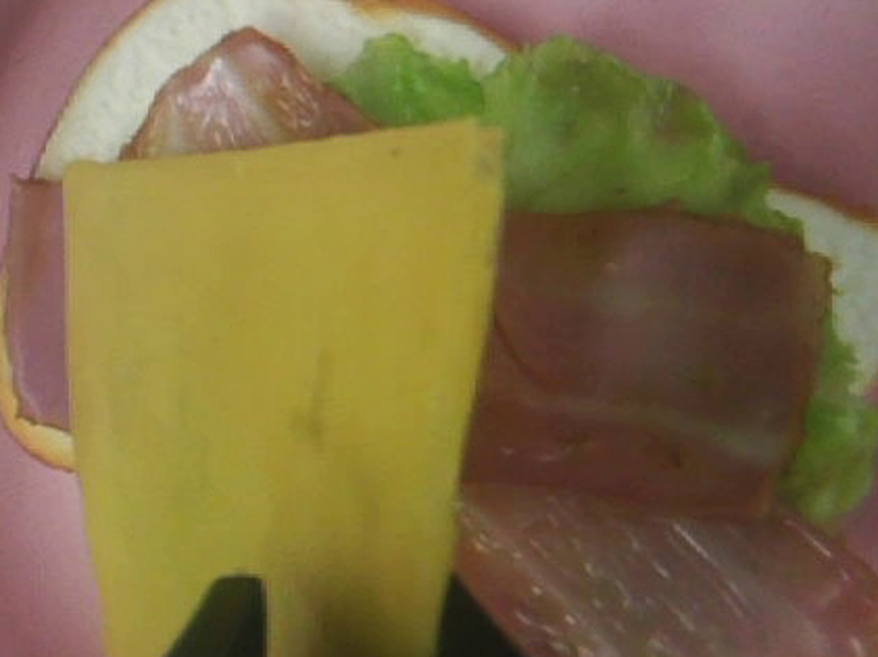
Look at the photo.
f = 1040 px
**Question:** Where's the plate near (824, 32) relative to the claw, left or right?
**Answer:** right

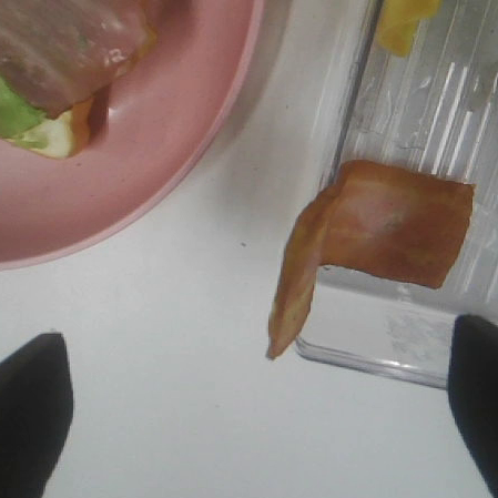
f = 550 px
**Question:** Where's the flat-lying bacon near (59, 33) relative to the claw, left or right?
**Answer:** left

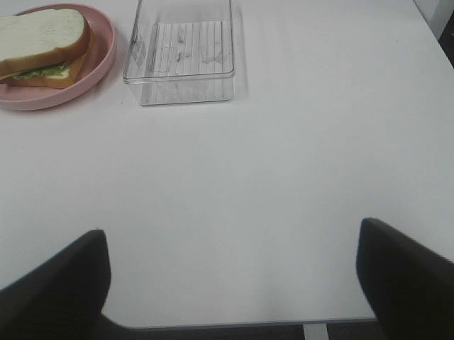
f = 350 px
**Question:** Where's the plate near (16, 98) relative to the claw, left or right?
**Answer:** left

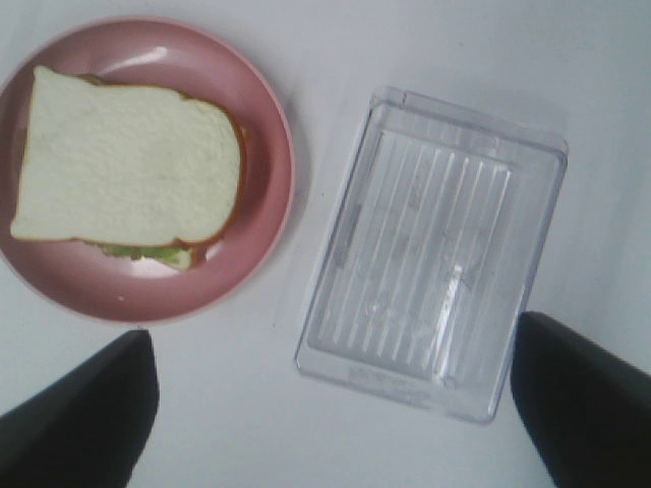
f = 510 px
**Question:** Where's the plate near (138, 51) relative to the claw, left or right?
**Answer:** left

